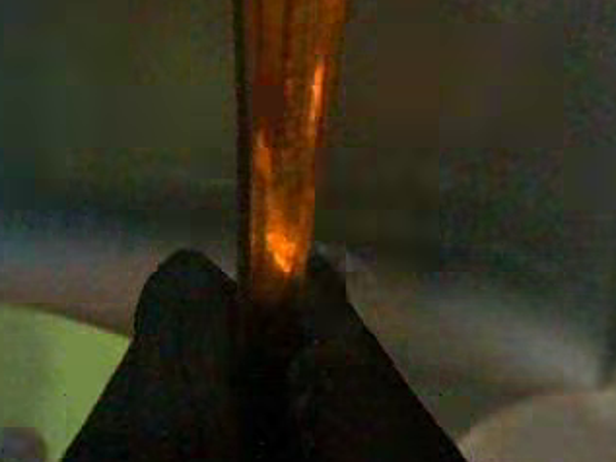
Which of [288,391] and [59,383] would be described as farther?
[59,383]

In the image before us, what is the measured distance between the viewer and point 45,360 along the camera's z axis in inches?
11.16

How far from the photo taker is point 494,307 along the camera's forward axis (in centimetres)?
35.9

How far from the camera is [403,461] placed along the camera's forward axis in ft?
0.213

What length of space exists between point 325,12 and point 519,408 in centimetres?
26.3

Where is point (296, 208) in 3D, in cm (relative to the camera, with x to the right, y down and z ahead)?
(-0.1, -0.2, 7.5)

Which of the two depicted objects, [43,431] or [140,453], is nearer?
[140,453]

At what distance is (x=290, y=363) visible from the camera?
76 millimetres

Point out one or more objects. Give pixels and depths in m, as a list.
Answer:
- thin orange-brown stick [294, 10]: 0.069 m

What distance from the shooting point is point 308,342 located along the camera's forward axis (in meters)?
0.077

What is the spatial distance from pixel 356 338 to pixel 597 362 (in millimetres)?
295

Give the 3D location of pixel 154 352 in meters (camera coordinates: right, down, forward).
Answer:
(-0.015, 0.011, 0.071)

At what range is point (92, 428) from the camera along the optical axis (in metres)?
0.063

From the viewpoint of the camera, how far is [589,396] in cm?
31.5

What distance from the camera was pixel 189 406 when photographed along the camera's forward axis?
0.211ft
